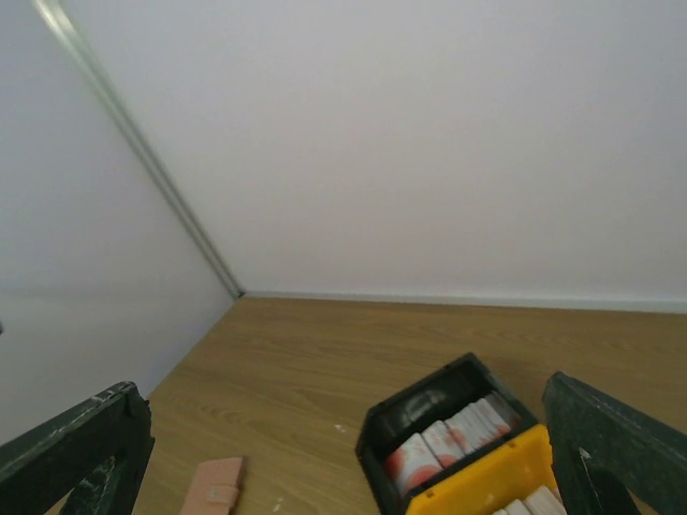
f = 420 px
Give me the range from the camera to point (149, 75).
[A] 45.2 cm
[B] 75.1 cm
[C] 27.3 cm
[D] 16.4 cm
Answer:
B
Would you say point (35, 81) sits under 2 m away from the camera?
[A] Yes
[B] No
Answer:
A
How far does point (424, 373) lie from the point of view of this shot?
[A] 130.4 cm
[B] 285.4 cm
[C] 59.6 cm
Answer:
C
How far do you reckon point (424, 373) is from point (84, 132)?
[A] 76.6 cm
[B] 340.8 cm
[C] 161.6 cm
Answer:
A
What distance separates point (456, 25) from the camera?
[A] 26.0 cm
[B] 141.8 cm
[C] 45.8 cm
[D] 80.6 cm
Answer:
C
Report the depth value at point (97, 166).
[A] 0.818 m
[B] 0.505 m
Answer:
A
